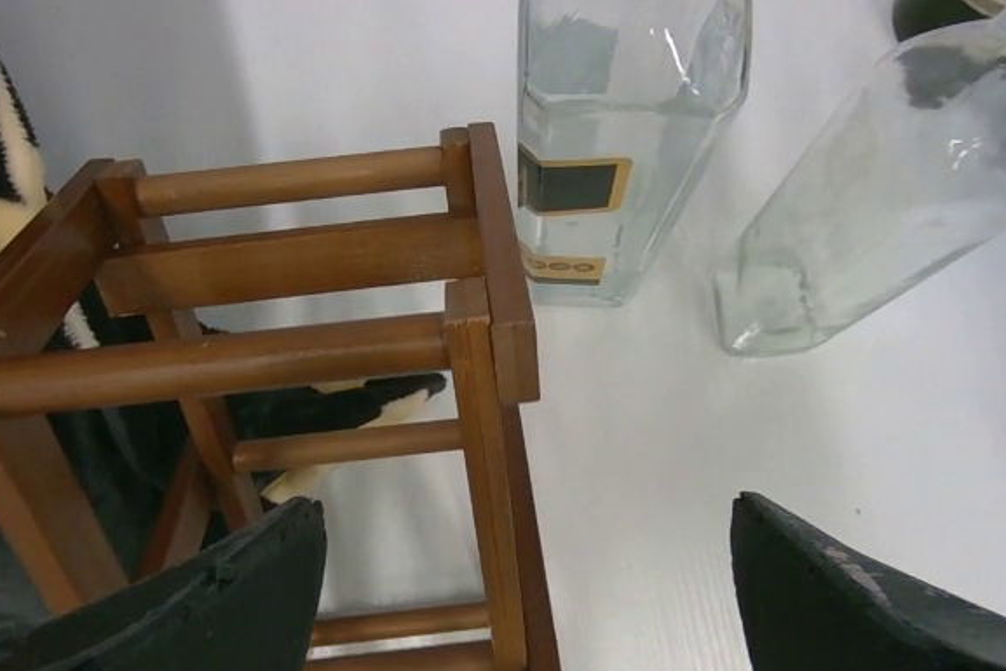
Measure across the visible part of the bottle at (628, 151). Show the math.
Real size ≈ 6.0 cm
Edge pixels: (517, 149), (708, 153)
Size in pixels = √((708 − 517)² + (153 − 149)²) = 191 px
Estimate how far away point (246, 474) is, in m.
0.305
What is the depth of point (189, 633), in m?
0.091
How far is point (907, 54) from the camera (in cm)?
21.2
